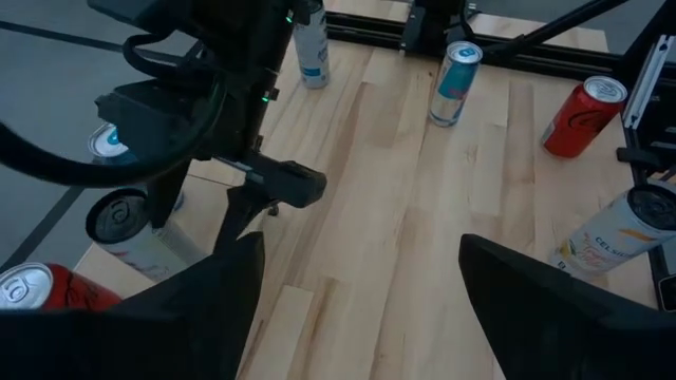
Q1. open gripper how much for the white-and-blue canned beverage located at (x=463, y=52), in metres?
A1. Somewhere near 0.051 metres.

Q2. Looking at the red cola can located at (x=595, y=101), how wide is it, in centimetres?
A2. 6.7 centimetres, roughly.

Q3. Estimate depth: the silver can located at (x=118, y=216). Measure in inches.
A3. Looks like 11.4 inches.

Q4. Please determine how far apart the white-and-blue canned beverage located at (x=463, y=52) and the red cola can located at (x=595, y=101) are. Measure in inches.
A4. 7.7 inches or so.

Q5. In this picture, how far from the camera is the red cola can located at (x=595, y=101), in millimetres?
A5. 476 millimetres.

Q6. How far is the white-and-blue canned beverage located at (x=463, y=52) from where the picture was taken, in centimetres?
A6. That's 50.7 centimetres.

